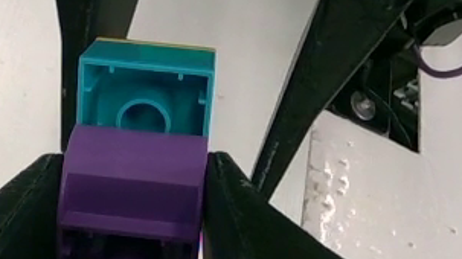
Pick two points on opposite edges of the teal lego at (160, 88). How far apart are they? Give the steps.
Actual size ≈ 3.1 cm
Opposite edges: (79, 81), (213, 93)
Size in pixels = √((213 - 79)² + (93 - 81)²) = 135 px
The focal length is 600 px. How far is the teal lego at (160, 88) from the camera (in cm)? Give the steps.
Distance from the camera = focal length · actual size / size in pixels = 600 · 3.1 / 135 = 13.8 cm
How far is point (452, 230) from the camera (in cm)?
55.9
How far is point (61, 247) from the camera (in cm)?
13.0
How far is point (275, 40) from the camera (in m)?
0.544
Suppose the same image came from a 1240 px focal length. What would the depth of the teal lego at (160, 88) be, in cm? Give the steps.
Distance from the camera = focal length · actual size / size in pixels = 1240 · 3.1 / 135 = 28.5 cm
